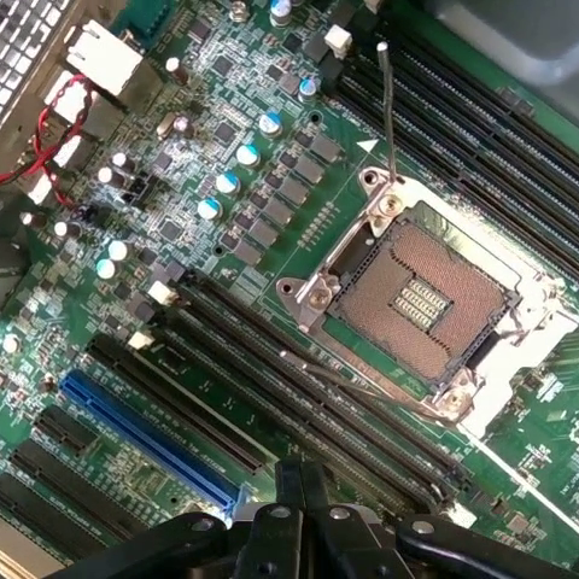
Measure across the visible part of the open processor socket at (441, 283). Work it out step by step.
Physical size: about 7.8 cm
Opposite edges: (369, 380), (484, 227)
Apparent size = sqrt((484 - 369)^2 + (380 - 227)^2) = 191 px
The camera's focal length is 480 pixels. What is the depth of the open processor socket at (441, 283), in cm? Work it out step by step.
Distance = focal length * physical size / apparent size = 480 * 7.8 / 191 = 19.6 cm
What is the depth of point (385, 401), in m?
0.200
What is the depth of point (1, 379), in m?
0.211
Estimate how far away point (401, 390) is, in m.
0.200
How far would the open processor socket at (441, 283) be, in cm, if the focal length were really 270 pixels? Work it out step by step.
Distance = focal length * physical size / apparent size = 270 * 7.8 / 191 = 11.0 cm
